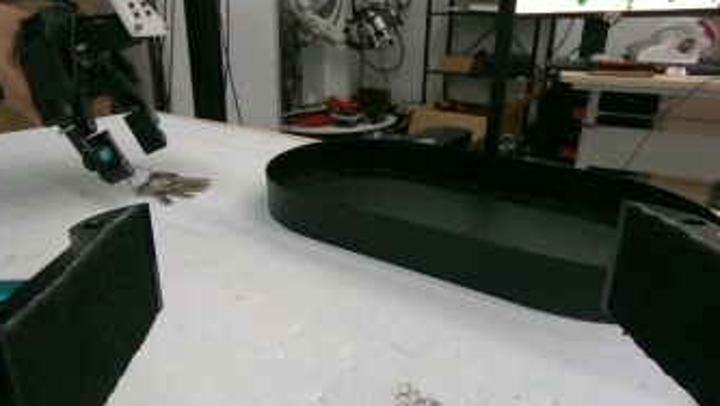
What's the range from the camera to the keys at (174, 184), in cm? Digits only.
39.5

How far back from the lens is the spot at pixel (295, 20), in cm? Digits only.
281.5

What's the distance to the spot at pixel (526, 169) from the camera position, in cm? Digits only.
37.1

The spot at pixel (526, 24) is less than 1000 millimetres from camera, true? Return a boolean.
false

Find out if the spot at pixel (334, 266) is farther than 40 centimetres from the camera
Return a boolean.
false

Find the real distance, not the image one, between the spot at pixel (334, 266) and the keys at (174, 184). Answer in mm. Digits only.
198

